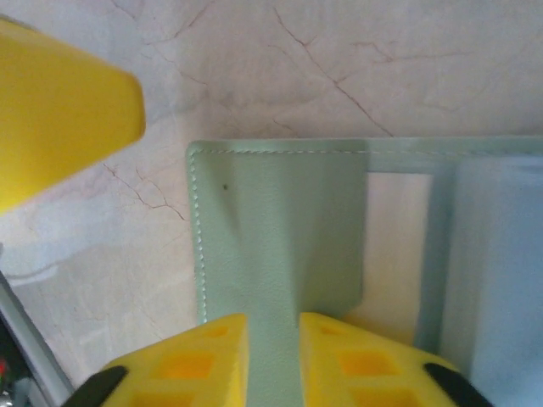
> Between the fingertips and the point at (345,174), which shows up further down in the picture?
the fingertips
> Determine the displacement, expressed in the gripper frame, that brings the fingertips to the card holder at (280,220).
0.1 inches right, then 1.0 inches up, then 0.7 inches forward
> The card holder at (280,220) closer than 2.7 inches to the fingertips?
yes
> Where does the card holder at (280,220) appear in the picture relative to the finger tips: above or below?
above
